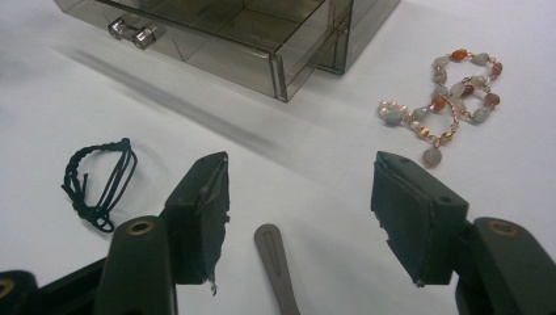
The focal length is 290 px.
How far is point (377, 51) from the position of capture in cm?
22.4

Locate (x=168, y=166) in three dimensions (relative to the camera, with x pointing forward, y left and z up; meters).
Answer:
(0.176, 0.067, -0.006)

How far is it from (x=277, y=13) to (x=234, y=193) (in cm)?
13.4

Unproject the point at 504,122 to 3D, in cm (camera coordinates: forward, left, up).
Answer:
(17.3, -13.9, 2.1)

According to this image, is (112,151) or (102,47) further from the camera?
(102,47)

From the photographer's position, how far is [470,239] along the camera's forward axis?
64mm

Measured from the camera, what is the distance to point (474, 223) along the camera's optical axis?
65mm

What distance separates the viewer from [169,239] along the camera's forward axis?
71mm

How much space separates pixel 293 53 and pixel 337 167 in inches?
2.67

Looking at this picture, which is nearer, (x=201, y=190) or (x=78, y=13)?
(x=201, y=190)

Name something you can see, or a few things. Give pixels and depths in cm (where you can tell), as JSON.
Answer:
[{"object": "flat metal hair clip", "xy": [274, 261], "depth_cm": 13.4}, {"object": "beaded bracelet", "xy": [446, 99]}, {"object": "black cord bracelet", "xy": [97, 180]}]

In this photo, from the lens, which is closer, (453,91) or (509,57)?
(453,91)

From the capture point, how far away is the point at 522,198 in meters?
0.145

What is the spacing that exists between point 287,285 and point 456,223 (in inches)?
3.28

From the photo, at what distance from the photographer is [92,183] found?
0.563ft

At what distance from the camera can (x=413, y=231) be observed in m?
0.074

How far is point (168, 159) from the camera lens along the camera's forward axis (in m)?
0.179

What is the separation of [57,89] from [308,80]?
0.665 ft
